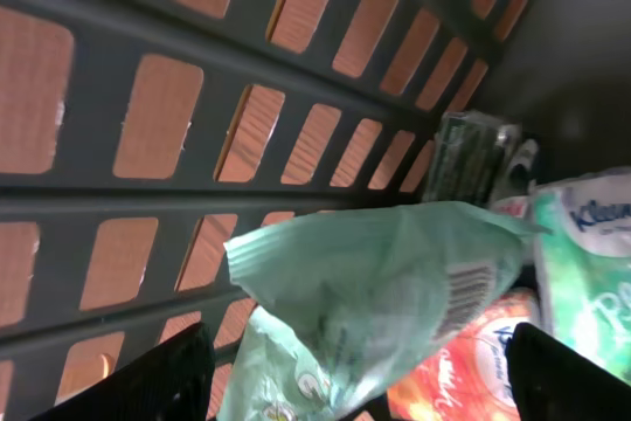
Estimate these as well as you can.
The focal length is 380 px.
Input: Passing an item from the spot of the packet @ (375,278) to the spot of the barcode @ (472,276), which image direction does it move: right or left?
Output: right
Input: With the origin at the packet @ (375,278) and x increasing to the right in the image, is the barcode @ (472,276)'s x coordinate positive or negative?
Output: positive
